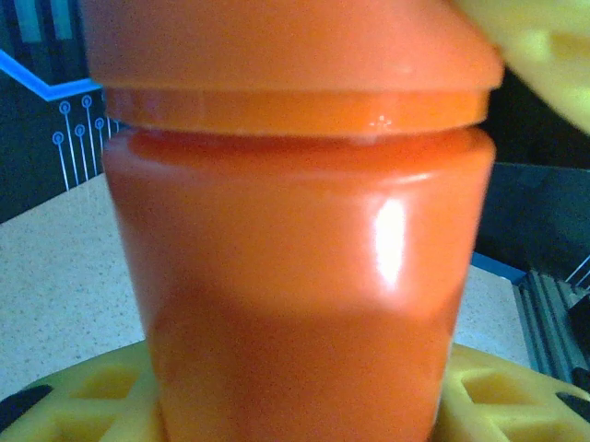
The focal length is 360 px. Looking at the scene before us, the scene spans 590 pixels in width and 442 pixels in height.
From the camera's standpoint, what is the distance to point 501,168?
0.591 meters

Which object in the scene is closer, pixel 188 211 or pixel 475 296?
pixel 188 211

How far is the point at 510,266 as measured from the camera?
0.667 meters

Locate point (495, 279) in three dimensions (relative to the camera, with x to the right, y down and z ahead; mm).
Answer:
(343, 101, 610)

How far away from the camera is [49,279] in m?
0.409

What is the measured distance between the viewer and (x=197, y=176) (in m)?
0.042

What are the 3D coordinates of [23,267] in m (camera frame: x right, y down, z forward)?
(-0.317, 0.055, 0.415)

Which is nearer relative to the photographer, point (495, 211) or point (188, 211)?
point (188, 211)

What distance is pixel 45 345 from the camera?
0.349 metres

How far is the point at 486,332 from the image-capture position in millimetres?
501

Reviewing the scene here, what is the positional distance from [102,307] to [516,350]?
0.532 metres

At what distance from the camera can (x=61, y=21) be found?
0.434 metres

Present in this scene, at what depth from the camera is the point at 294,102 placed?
0.131 feet

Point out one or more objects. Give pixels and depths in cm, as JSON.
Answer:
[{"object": "upright orange pill bottle", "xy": [295, 277], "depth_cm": 4.4}]

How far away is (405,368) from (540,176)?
65.5cm
